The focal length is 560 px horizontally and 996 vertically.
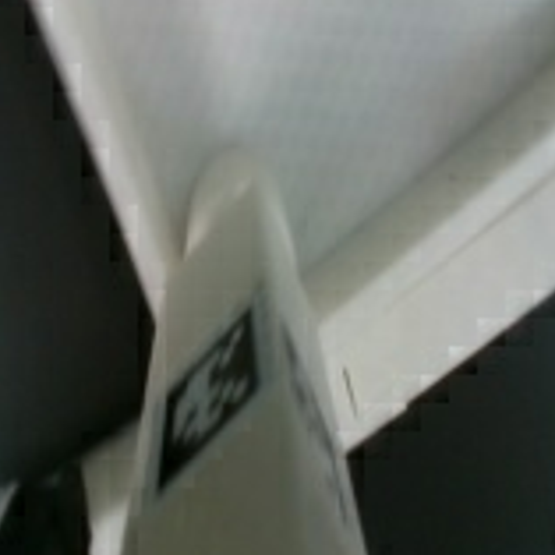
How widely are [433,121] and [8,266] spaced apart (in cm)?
14.3

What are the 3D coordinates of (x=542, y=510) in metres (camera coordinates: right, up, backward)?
(0.108, -0.053, -0.230)

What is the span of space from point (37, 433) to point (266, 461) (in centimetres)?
14.5

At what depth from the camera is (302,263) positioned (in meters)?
0.20

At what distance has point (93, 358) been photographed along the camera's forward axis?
193 mm

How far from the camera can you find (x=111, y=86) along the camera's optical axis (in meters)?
0.17

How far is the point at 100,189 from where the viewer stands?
7.15 inches

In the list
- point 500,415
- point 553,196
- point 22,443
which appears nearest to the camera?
point 553,196

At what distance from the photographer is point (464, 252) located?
17.1 centimetres

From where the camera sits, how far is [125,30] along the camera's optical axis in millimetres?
171

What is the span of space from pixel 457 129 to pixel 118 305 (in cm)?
12.1

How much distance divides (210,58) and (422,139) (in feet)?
0.24

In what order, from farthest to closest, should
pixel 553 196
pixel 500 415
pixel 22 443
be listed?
pixel 500 415, pixel 22 443, pixel 553 196

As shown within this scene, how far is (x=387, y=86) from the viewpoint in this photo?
184 mm

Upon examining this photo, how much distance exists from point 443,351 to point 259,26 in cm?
8.2

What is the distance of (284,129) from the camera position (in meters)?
0.18

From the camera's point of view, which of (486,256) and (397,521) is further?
(397,521)

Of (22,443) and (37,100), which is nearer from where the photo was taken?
(37,100)

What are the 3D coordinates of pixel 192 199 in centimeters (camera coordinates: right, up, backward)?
(-2.8, 1.4, -18.1)

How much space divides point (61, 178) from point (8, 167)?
0.052 ft

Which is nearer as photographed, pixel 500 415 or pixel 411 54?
pixel 411 54

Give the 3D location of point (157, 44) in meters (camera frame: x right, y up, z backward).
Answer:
(-0.037, 0.041, -0.173)

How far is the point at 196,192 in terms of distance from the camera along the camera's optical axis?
0.593 ft
